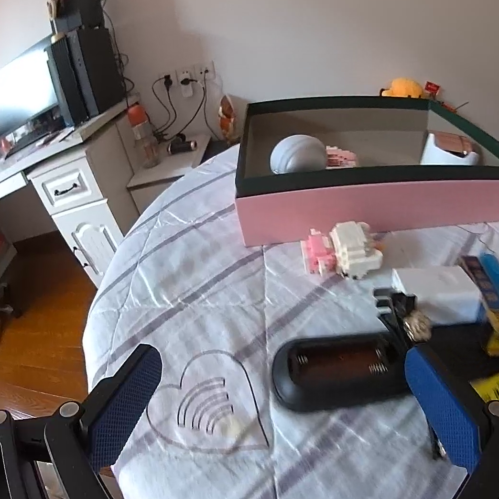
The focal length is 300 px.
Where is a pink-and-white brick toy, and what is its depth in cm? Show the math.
Pixel: (344, 253)
Edges: (303, 260), (375, 245)
Size in pixels = √((375 − 303)² + (260 − 245)²) = 74 px
True size ≈ 5.0 cm
Depth = focal length × true size ÷ size in pixels = 300 × 5.0 ÷ 74 = 20.3 cm
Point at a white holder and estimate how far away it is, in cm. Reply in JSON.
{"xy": [447, 155], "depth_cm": 22.0}
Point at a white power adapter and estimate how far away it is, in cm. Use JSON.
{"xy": [435, 291], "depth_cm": 15.0}
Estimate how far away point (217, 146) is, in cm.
119.4
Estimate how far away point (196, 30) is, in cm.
91.2
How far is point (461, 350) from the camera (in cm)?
13.7
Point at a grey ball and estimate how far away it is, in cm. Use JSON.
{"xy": [294, 160], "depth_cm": 20.9}
